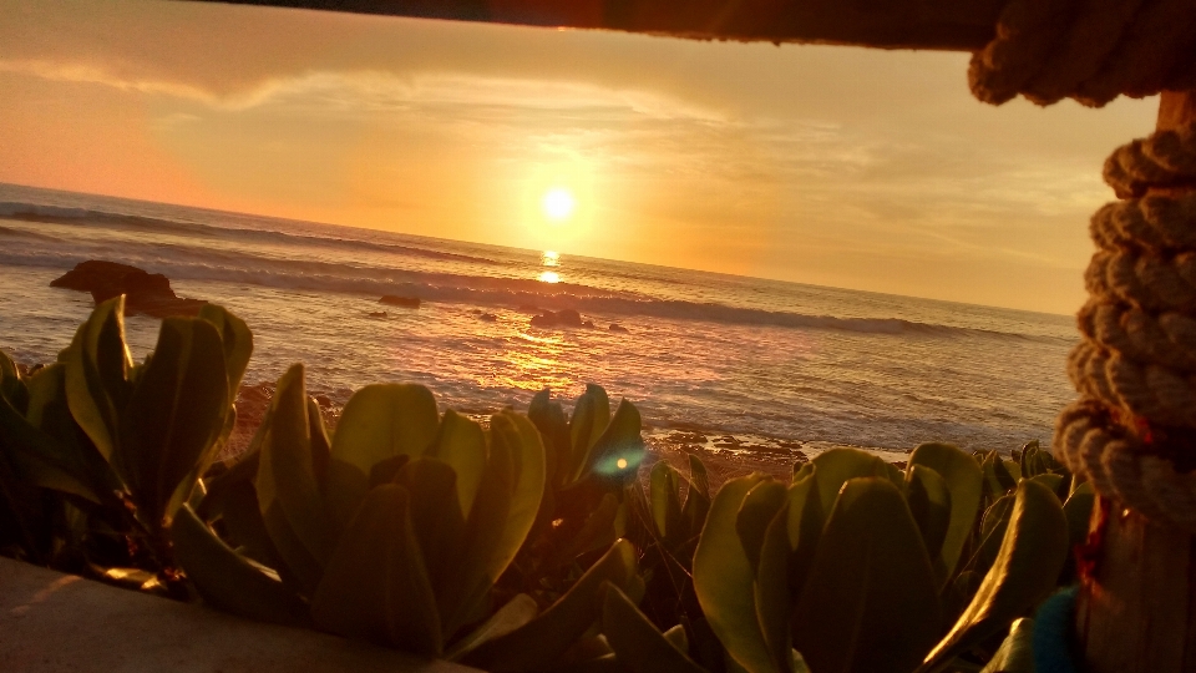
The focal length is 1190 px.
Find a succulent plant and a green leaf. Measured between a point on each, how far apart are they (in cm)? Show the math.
Succulent plant: pixel (384, 522), depth ~ 62.6 cm
Green leaf: pixel (293, 484), depth ~ 66.1 cm
Difference in the image plane ~ 5.9 cm
Depth difference = 66.1 - 62.6 = 3.5 cm
Distance = sqrt(difference in the image plane**2 + depth difference**2) = sqrt(5.9**2 + 3.5**2) = 6.9 cm
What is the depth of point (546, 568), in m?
0.763
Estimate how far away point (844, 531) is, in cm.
61.3
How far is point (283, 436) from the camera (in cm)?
66.0
